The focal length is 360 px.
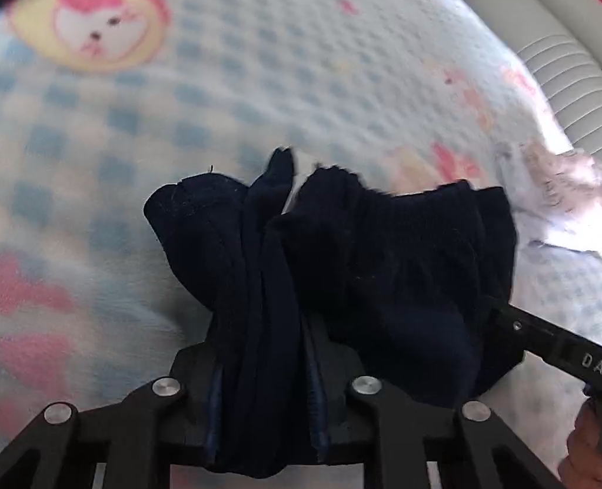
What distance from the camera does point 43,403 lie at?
0.243 feet

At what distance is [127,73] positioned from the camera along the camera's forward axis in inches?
5.98

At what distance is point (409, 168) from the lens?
0.269 m

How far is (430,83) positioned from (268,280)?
43.1cm

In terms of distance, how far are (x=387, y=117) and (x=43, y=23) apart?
0.269 meters

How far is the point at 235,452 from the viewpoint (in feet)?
0.266

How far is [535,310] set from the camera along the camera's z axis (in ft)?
1.045

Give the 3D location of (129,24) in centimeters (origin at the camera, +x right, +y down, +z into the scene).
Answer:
(-10.0, -13.2, 17.0)

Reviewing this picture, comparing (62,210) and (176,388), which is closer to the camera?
(176,388)

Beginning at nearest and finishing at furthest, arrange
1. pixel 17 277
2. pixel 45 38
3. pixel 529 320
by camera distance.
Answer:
pixel 17 277 → pixel 45 38 → pixel 529 320

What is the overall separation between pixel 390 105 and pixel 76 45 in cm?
26.7

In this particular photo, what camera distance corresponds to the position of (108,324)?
0.099 metres

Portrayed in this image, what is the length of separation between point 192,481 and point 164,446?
4.9cm

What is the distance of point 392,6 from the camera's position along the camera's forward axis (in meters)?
0.543

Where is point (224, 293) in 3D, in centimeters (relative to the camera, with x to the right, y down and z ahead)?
(-2.1, 1.4, 9.9)

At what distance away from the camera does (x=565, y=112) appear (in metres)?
0.757

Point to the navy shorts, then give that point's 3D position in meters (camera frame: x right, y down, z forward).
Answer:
(349, 280), at (0.016, 0.012, 0.122)

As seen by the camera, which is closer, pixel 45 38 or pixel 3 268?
pixel 3 268
